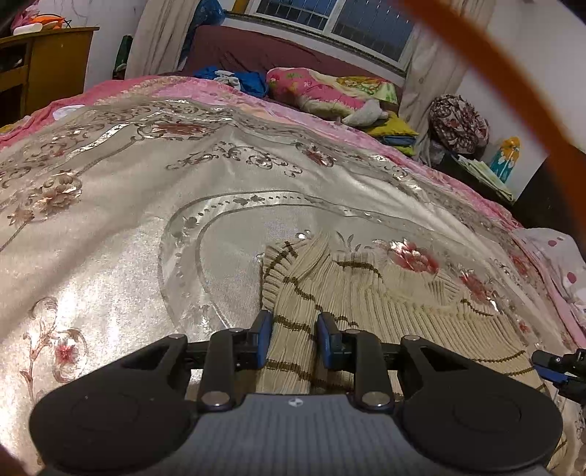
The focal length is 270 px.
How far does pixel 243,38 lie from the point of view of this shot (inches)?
57.5 in.

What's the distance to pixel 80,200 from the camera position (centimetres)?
21.4 cm.

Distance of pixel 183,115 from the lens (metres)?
0.504 m.

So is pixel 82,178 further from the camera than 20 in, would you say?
No.

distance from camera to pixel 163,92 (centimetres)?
63.7 cm.

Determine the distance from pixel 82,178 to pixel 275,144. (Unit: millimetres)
348 mm.

